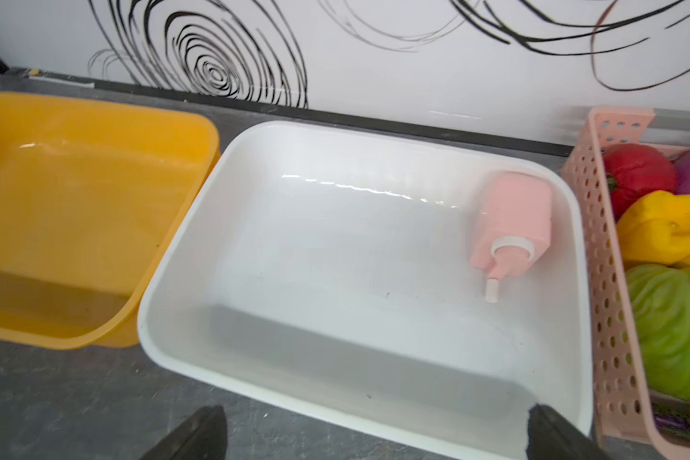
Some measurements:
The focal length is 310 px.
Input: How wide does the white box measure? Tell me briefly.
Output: Maybe 9.8 in.
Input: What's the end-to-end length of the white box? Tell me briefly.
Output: 13.9 in.
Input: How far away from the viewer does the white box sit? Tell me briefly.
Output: 10.0 in.
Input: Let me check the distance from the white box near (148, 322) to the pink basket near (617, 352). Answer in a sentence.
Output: I'd say 14.4 in.
